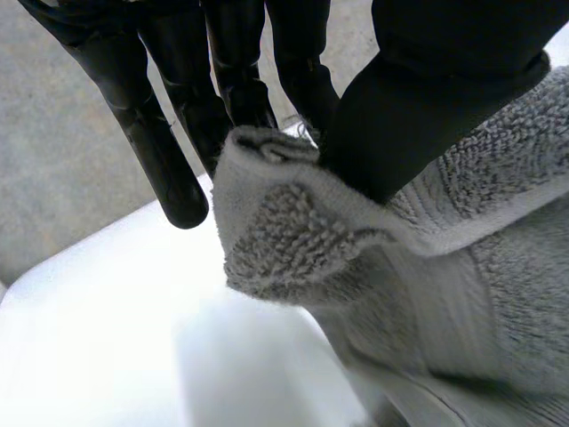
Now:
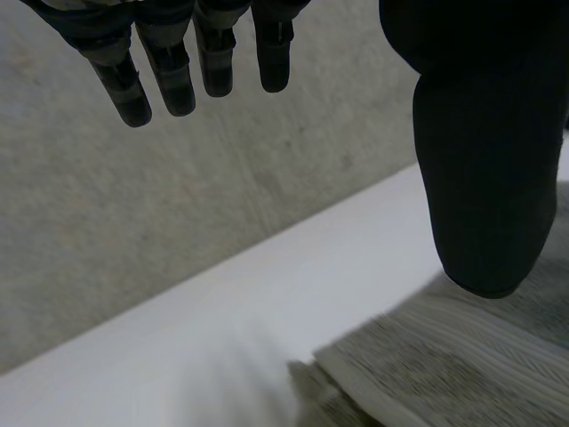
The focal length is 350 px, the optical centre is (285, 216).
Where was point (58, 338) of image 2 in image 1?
[102, 221]
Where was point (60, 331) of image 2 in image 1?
[103, 214]
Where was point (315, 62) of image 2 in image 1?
out of view
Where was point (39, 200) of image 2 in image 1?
[64, 81]
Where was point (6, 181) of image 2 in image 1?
[27, 59]
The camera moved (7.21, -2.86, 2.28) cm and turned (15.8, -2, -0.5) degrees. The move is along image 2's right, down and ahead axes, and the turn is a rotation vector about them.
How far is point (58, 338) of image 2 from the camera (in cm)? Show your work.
Match in image 1: (102, 221)
Lens distortion: small
Corrected for the turn = (102, 221) rotated by (-15.8, 2, 0.5) degrees = (110, 318)
Disparity in x = 110 - 58 = 52 px
Pixels from centre = 110 - 285 = -175 px
Depth = (focal length * move right - pixels from centre * move ahead) / disparity = (350 * 7.21 - (-175) * 2.28) / 52 = (2523.5 - (-399)) / 52 = 2922.5 / 52 = 56.2 cm
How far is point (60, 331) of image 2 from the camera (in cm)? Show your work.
Match in image 1: (103, 214)
Lens distortion: small
Corrected for the turn = (103, 214) rotated by (-15.8, 2, 0.5) degrees = (112, 310)
Disparity in x = 112 - 60 = 52 px
Pixels from centre = 112 - 285 = -173 px
Depth = (focal length * move right - pixels from centre * move ahead) / disparity = (350 * 7.21 - (-173) * 2.28) / 52 = (2523.5 - (-394.44)) / 52 = 2917.94 / 52 = 56.1 cm
